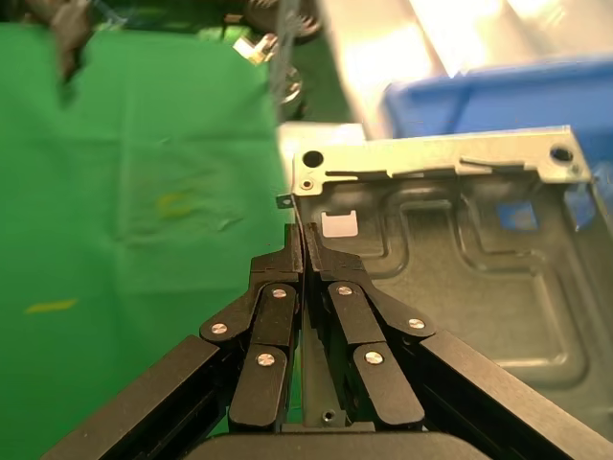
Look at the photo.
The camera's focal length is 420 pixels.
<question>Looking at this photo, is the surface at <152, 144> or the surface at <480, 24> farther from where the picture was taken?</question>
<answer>The surface at <152, 144>.</answer>
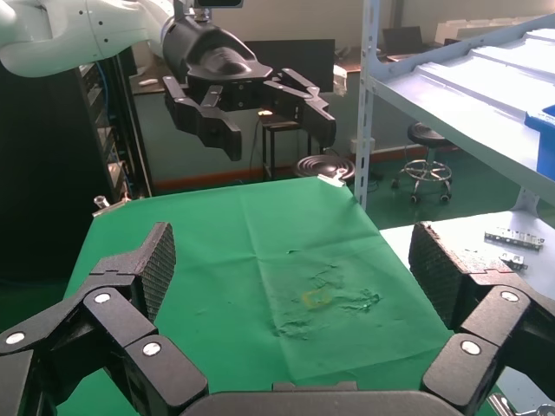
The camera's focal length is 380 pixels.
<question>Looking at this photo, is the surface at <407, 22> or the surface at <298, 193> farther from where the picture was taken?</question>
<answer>The surface at <407, 22>.</answer>
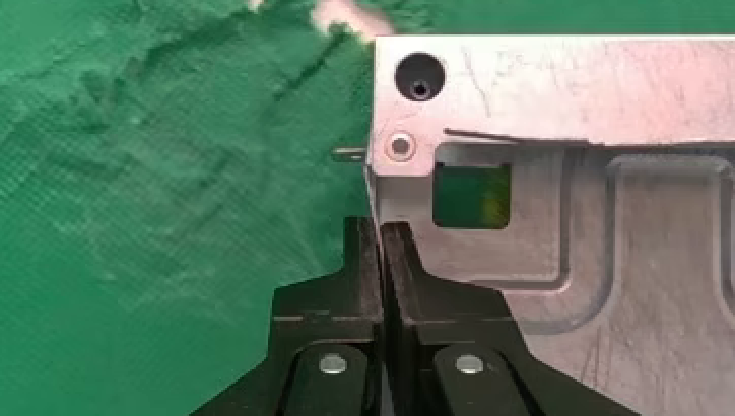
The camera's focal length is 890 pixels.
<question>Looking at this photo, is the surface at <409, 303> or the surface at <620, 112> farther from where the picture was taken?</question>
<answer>The surface at <620, 112>.</answer>
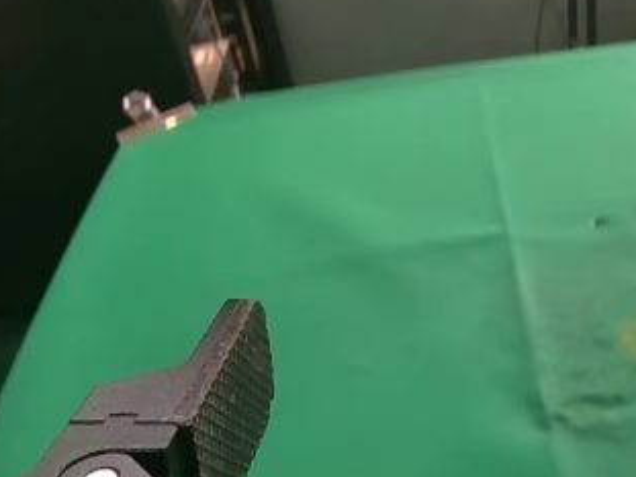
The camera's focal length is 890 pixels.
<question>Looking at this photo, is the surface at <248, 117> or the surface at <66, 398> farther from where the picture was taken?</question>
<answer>The surface at <248, 117>.</answer>
